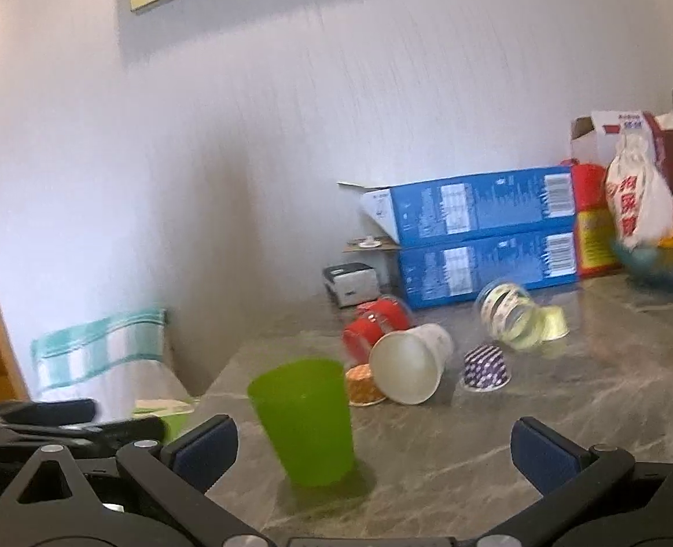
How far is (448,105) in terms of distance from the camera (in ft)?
2.92

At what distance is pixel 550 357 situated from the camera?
41.2cm

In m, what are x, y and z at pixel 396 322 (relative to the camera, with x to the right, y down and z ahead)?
(0.069, 0.056, 0.496)

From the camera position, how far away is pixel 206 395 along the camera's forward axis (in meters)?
0.53

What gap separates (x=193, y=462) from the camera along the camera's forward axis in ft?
0.33

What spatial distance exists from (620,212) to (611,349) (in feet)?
0.90

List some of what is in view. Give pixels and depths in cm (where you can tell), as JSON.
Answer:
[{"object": "clear cup", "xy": [519, 316]}, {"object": "red cup", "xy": [375, 325]}, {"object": "white paper cup", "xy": [412, 363], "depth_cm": 38.6}, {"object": "purple patterned cup", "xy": [488, 369], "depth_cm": 38.0}]

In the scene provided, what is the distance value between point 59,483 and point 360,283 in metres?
0.76

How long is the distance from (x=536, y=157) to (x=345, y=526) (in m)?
0.90

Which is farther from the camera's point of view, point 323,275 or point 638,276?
point 323,275

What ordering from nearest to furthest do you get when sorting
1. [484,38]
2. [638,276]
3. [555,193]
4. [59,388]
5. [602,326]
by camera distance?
1. [602,326]
2. [638,276]
3. [555,193]
4. [484,38]
5. [59,388]

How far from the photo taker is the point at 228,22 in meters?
0.89

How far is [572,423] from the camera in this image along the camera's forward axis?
0.29 metres

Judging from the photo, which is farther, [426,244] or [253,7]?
[253,7]

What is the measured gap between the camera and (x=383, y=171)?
92.5 centimetres

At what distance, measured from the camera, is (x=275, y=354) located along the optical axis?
637 mm

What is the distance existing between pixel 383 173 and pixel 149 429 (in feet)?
2.64

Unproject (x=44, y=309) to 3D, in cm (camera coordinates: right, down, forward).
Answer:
(-85.0, 7.7, 104.0)
